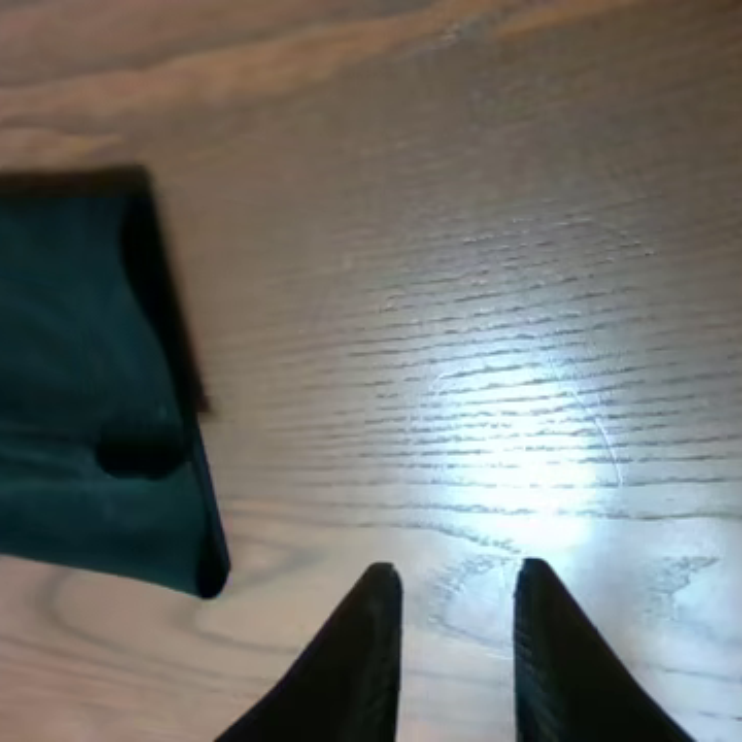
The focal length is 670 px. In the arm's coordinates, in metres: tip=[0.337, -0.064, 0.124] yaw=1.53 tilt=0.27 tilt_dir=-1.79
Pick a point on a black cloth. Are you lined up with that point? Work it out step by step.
Black cloth: pixel (3, 425)
Going straight down, the gripper lands at: (572, 324)
Gap right in the image: about -0.247 m
Gap up in the image: about -0.066 m
Image right, in the arm's axes = (cos(yaw), sin(yaw)) = (cos(1.53), sin(1.53)) = (0.041, 0.999)
Image up, in the arm's axes = (-sin(yaw), cos(yaw)) = (-0.999, 0.041)
Move = gap right * image right + gap up * image up = -0.247 * (0.041, 0.999) + (-0.066) * (-0.999, 0.041) = (0.056, -0.249) m
Goal = tip + move = (0.337, -0.064) + (0.056, -0.249) = (0.393, -0.313) m
Length of the move = sqrt(0.056^2 + (-0.249)^2) = 0.255 m
Lined up (within 0.02 m)? 0.255 >= 0.02, so no
